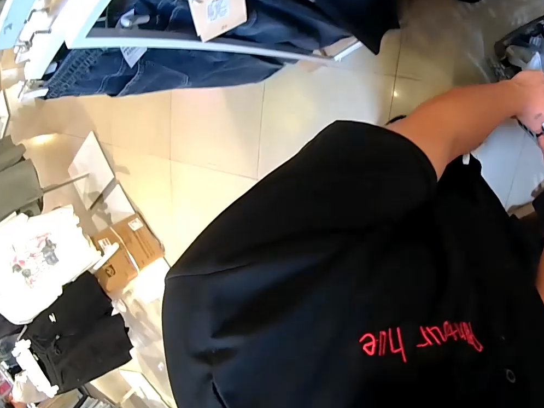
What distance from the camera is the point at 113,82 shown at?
0.55 m

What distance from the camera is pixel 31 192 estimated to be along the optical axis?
1.56m

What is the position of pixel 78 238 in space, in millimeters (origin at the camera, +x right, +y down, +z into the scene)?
(-1138, 204, 1716)

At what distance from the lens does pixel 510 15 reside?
969 millimetres

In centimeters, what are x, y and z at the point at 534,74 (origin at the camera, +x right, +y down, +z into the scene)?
(43.7, -22.3, 41.0)

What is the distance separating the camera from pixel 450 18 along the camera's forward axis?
104.0 centimetres

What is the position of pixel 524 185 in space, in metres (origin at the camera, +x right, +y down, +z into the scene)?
(1.054, -0.070, 1.123)

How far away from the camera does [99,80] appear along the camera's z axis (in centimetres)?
52.7

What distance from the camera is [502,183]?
3.870ft

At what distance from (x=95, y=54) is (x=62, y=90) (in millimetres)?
92

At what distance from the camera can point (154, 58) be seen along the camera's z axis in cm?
57.3

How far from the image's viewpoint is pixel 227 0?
477mm

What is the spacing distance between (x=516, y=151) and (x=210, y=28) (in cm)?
132.7

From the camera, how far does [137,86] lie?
60.0 cm
